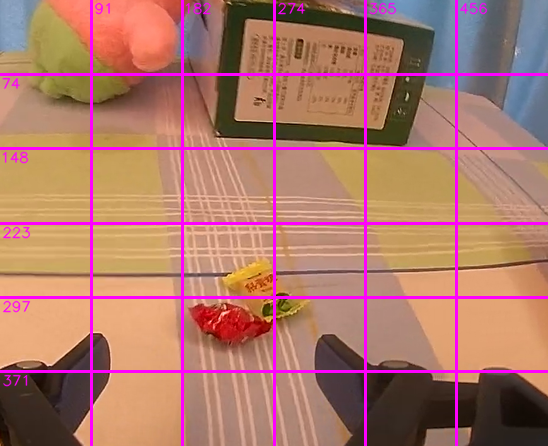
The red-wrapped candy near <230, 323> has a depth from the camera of 23.4 cm.
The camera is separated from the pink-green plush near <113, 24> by 38.8 cm.
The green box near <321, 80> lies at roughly 41.3 cm from the camera.
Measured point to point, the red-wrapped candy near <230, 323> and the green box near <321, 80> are 26.2 cm apart.
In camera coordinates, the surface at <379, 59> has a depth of 41.5 cm.
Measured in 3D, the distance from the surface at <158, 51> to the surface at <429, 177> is 27.4 cm.
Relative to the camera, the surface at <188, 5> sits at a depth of 46.9 cm.
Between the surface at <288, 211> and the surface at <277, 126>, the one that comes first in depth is the surface at <288, 211>.
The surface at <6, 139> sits 36.1 cm from the camera.
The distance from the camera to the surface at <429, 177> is 43.5 cm.
